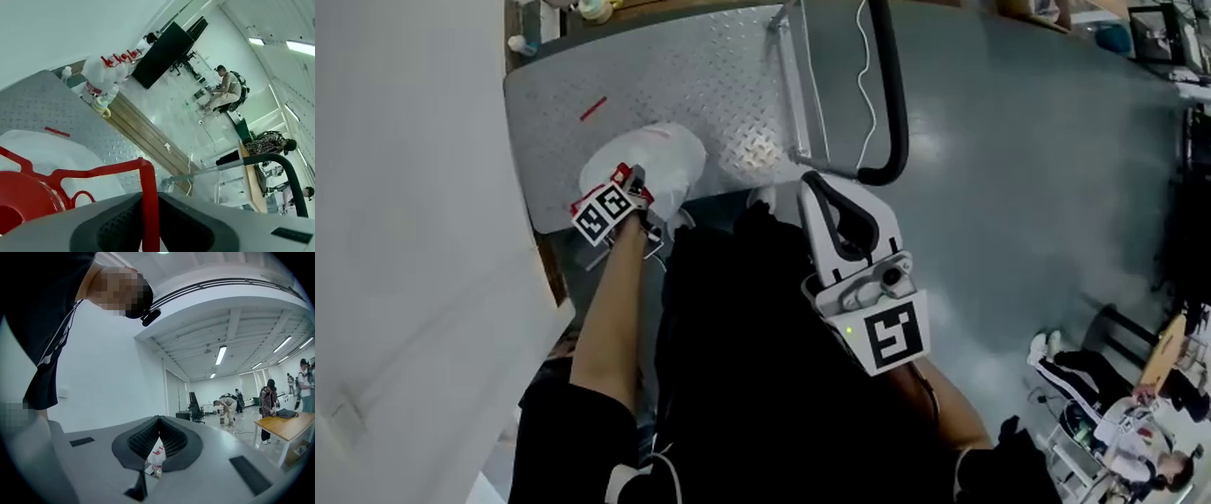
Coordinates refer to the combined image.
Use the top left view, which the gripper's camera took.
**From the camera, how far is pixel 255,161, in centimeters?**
50.1 centimeters.

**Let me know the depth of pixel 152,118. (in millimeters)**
1894 millimeters.

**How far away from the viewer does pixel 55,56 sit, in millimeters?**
617 millimeters.

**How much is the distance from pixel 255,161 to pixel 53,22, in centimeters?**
113.0 centimeters.

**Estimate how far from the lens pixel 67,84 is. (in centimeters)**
87.4 centimeters.

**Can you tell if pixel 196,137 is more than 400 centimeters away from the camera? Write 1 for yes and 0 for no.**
0

